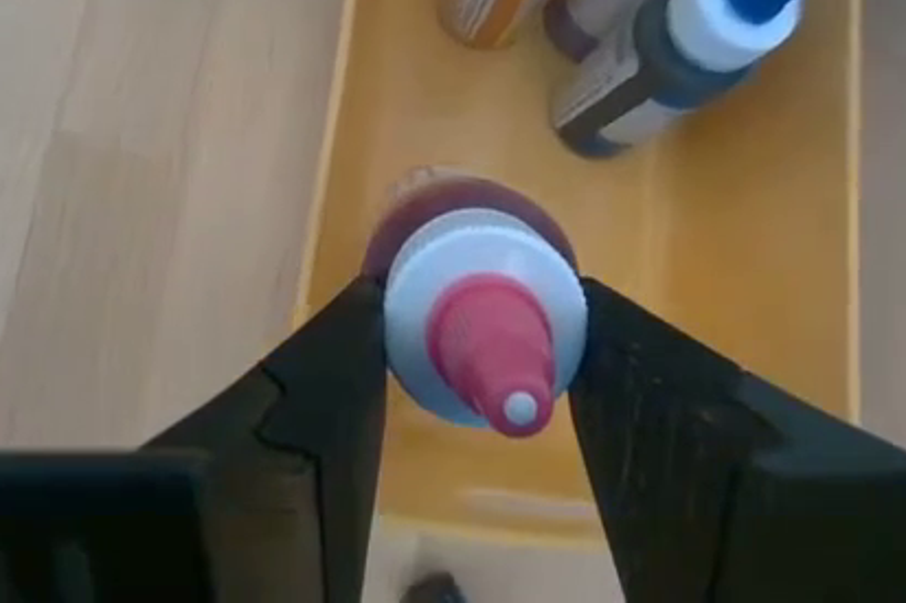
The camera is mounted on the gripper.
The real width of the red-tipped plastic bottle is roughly 2.6 cm.
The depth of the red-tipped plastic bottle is 8.6 cm.
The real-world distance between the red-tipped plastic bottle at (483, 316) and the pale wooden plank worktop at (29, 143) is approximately 20.6 cm.
